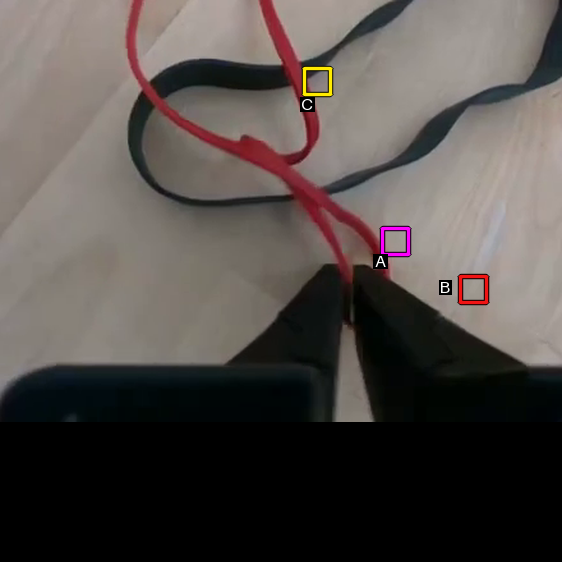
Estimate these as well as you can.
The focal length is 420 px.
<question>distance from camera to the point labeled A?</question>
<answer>11.6 cm.</answer>
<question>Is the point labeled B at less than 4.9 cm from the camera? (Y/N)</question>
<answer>N.</answer>
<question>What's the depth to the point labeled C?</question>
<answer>11.3 cm.</answer>
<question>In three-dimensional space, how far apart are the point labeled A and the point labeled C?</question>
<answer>5.0 cm.</answer>
